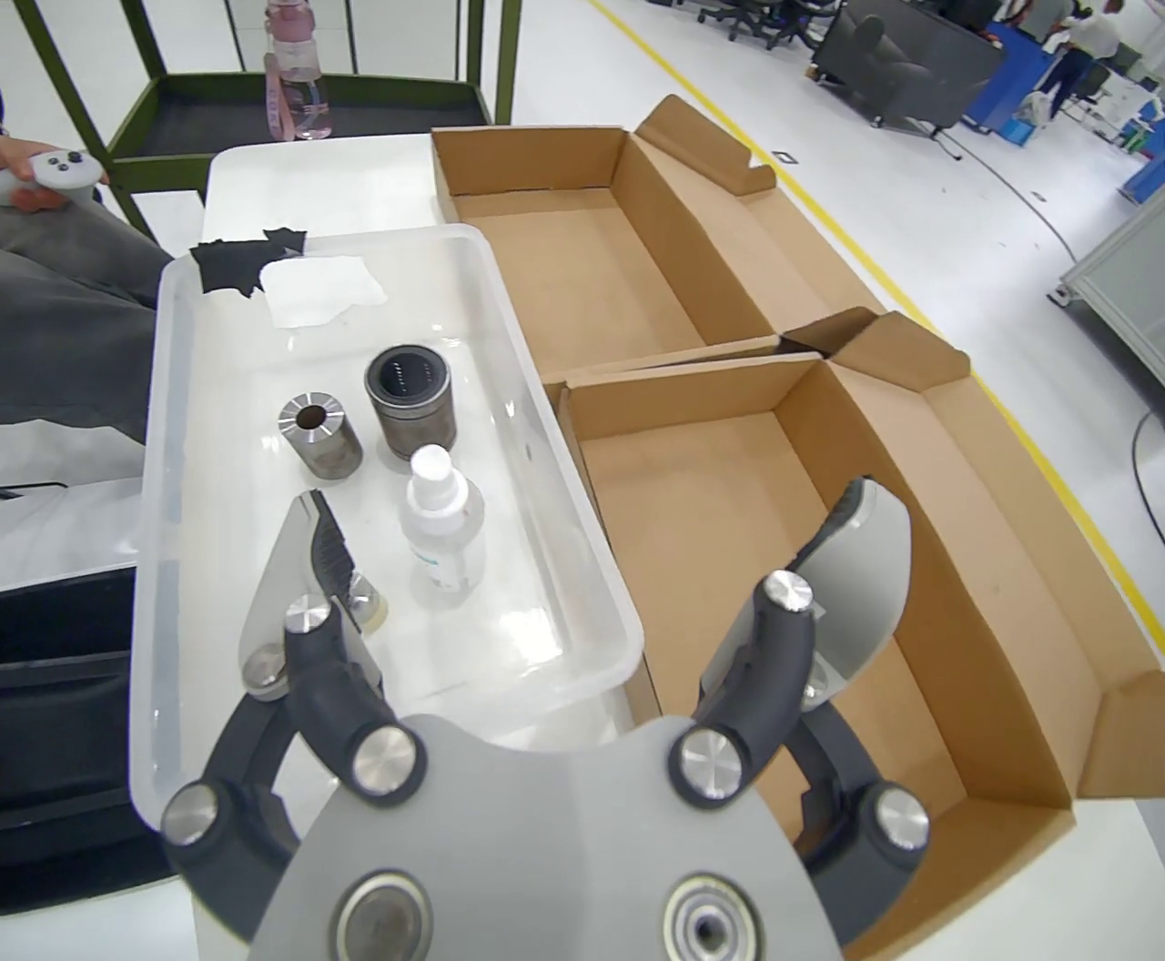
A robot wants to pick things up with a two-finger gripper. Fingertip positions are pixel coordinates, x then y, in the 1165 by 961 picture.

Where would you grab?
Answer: [[416, 561], [461, 447]]

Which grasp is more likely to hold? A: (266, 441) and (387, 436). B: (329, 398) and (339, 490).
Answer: B

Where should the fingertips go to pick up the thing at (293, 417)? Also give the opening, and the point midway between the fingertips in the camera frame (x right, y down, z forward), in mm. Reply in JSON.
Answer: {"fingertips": [[289, 467], [370, 445]], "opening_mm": 50, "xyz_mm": [-157, -4, 288]}

